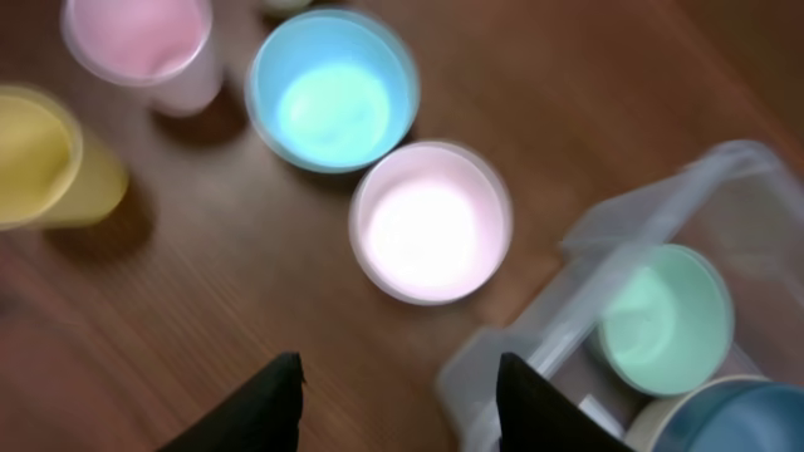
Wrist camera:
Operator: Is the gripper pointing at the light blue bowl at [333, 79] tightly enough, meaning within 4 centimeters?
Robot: nope
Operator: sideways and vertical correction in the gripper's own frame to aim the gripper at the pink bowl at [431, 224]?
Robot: right 2.5 centimeters; down 8.0 centimeters
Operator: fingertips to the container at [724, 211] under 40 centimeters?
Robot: yep
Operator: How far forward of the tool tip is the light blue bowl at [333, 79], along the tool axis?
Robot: ~29.7 centimeters
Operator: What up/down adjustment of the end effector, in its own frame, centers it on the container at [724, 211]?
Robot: down 4.7 centimeters
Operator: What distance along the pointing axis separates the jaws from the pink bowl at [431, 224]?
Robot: ~24.5 centimeters
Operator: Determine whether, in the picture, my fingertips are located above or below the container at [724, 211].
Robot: below
